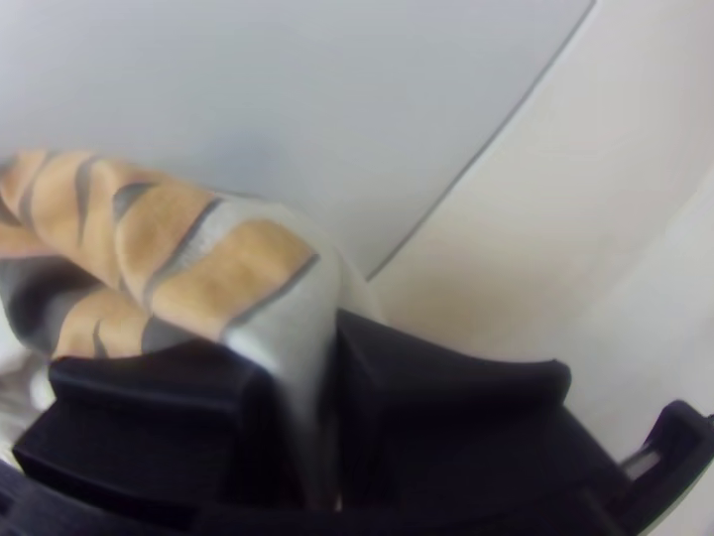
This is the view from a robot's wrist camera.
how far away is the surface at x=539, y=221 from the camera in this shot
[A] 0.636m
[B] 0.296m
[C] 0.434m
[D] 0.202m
C
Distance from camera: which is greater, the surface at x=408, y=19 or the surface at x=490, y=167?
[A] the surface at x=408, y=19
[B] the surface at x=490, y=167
B
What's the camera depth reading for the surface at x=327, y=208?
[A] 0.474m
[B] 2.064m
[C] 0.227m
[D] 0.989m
A
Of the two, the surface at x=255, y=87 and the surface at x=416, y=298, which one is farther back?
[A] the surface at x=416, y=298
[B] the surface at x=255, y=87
A
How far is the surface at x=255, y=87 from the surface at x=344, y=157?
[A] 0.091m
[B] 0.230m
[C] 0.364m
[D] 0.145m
D
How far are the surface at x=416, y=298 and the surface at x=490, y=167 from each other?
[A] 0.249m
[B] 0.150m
A
